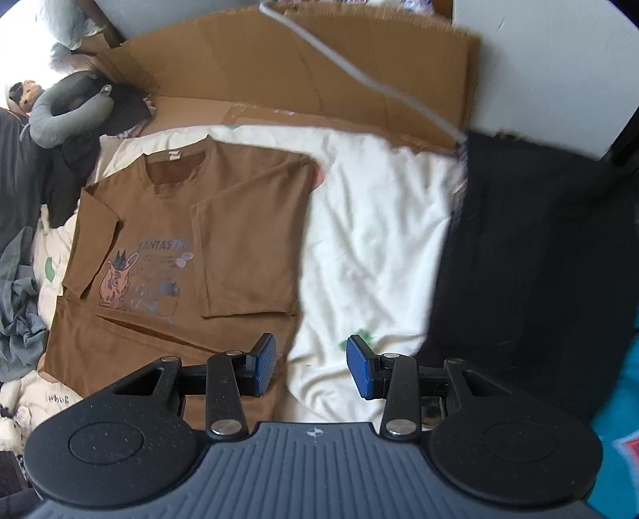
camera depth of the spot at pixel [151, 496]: 3.3 cm
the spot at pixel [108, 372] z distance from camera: 39.0 cm
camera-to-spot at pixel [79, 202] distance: 51.1 cm
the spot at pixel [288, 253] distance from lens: 37.9 cm
